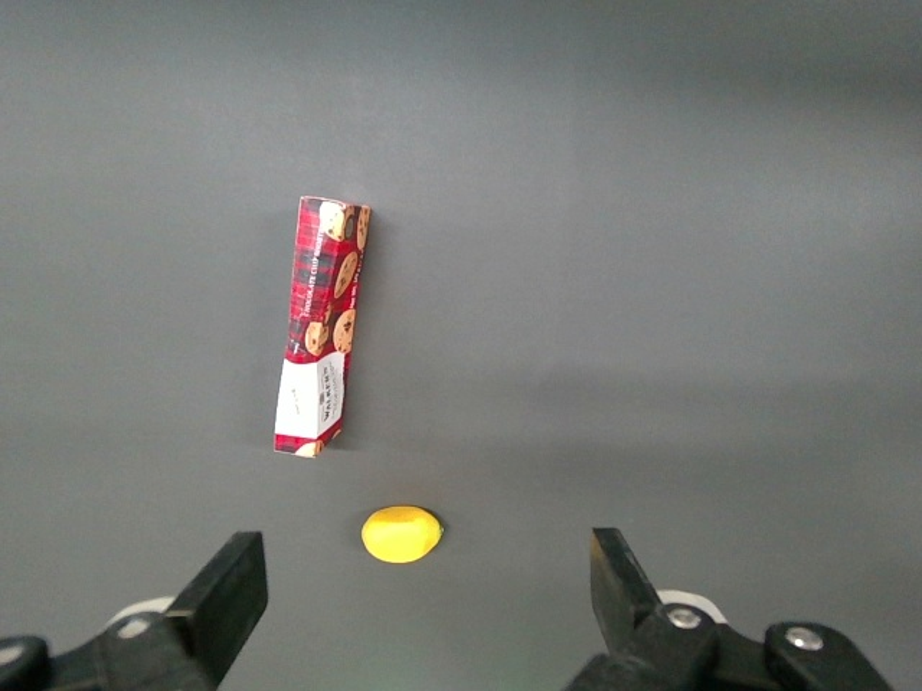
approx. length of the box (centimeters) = 22.7
